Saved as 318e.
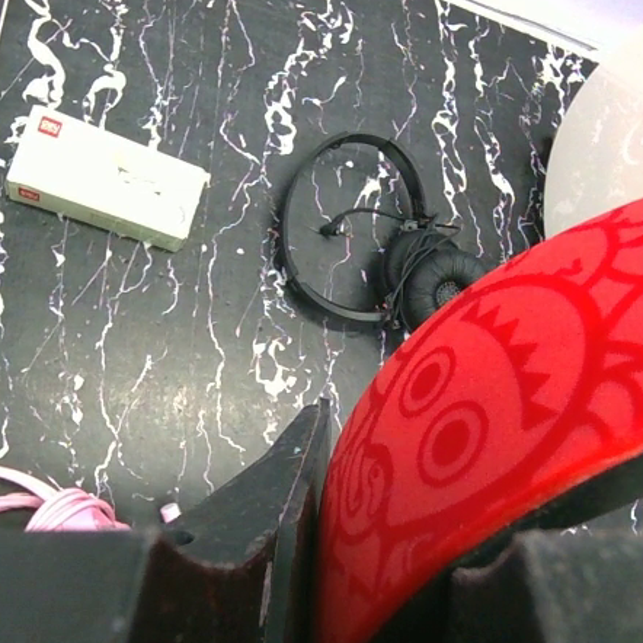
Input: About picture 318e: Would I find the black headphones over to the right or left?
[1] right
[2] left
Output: 1
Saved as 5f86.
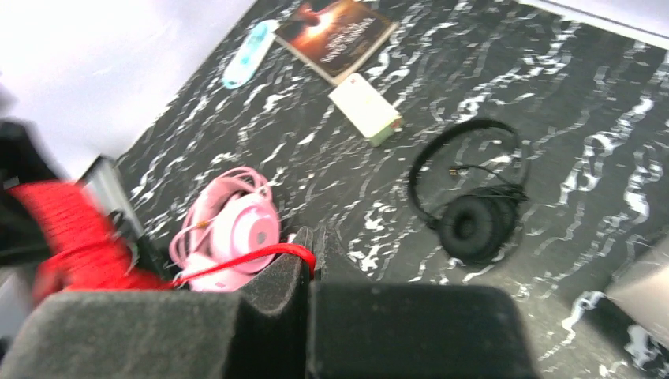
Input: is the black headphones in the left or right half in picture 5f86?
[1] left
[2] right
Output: 2
